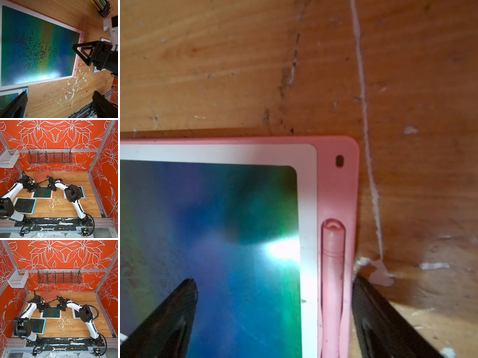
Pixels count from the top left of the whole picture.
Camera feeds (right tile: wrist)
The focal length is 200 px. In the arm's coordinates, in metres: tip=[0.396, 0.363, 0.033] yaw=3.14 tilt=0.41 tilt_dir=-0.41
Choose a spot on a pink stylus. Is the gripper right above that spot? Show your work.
Pink stylus: at (333, 263)
Where the gripper would land: (284, 275)
Error right in the picture ≈ 0.023 m
Error up in the picture ≈ 0.014 m
Picture right, in the arm's axes = (cos(yaw), sin(yaw)) = (cos(3.14), sin(3.14)) = (-1.000, 0.002)
Picture up, in the arm's axes = (-sin(yaw), cos(yaw)) = (-0.002, -1.000)
Move = error right · picture right + error up · picture up = 0.023 · (-1.000, 0.002) + 0.014 · (-0.002, -1.000) = (-0.023, -0.014) m
New position = tip + move = (0.396, 0.363) + (-0.023, -0.014) = (0.373, 0.349) m
Distance to move = √((-0.023)² + (-0.014)²) = 0.027 m
Lined up (within 0.02 m)? 0.027 ≥ 0.02, so no
